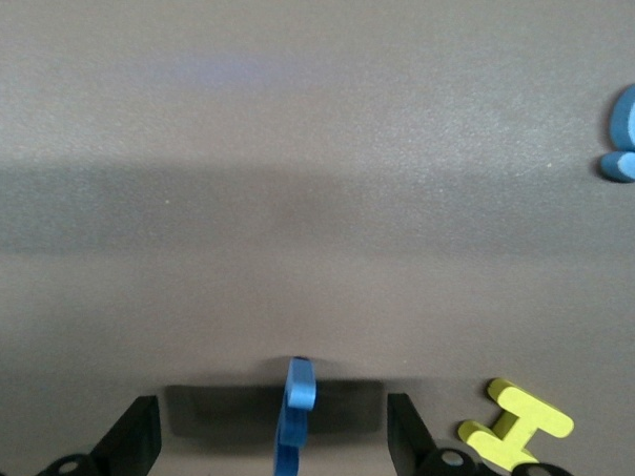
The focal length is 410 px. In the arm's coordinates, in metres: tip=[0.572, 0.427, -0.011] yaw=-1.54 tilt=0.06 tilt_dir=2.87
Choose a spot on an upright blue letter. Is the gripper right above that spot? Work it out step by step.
Upright blue letter: pixel (294, 419)
Spot straight below the gripper: (273, 401)
Error right in the image ~ 0.009 m
Error up in the image ~ 0.009 m (measured parallel to the ground, though from here the point appears below the landing spot)
Image right, in the arm's axes = (cos(yaw), sin(yaw)) = (cos(-1.54), sin(-1.54)) = (0.031, -1.000)
Image up, in the arm's axes = (-sin(yaw), cos(yaw)) = (1.000, 0.031)
Move = error right * image right + error up * image up = 0.009 * (0.031, -1.000) + 0.009 * (1.000, 0.031) = (0.009, -0.009) m
Goal = tip + move = (0.572, 0.427) + (0.009, -0.009) = (0.581, 0.418) m
Distance to move = sqrt(0.009**2 + (-0.009)**2) = 0.013 m
Lined up (within 0.02 m)? 0.013 < 0.02, so yes
